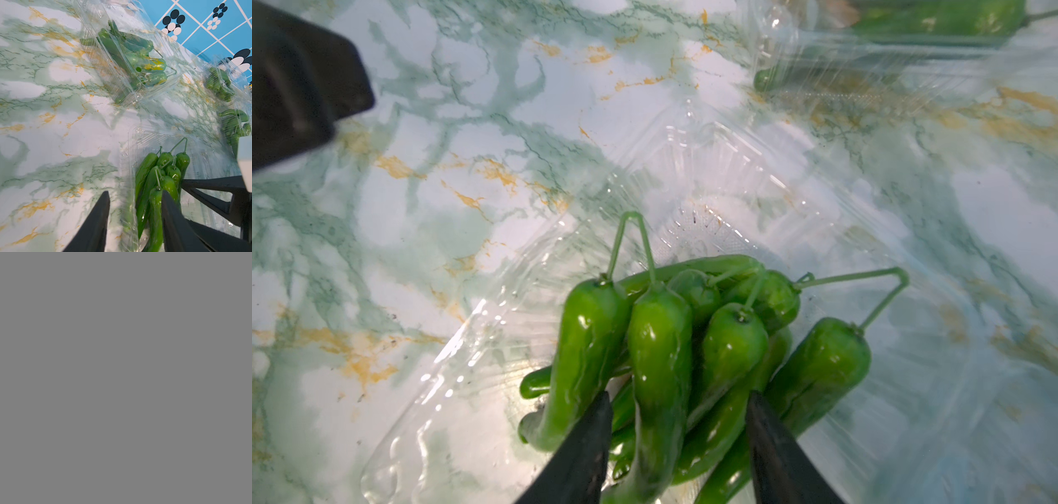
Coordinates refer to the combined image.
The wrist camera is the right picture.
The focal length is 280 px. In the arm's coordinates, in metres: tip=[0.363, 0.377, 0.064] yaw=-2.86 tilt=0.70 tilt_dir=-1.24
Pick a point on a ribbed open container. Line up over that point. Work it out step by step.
Ribbed open container: pixel (709, 174)
Spot straight below the gripper: (671, 407)
Gap right in the image ≈ 0.019 m
Gap up in the image ≈ 0.103 m
Image right, in the arm's axes = (cos(yaw), sin(yaw)) = (cos(-2.86), sin(-2.86)) = (-0.961, -0.278)
Image up, in the arm's axes = (-sin(yaw), cos(yaw)) = (0.278, -0.961)
Move = gap right × image right + gap up × image up = 0.019 × (-0.961, -0.278) + 0.103 × (0.278, -0.961) = (0.010, -0.104) m
New position = tip + move = (0.363, 0.377) + (0.010, -0.104) = (0.373, 0.273) m
Distance to move = √(0.010² + (-0.104)²) = 0.104 m
Already lined up (within 0.02 m)? 0.104 ≥ 0.02, so no
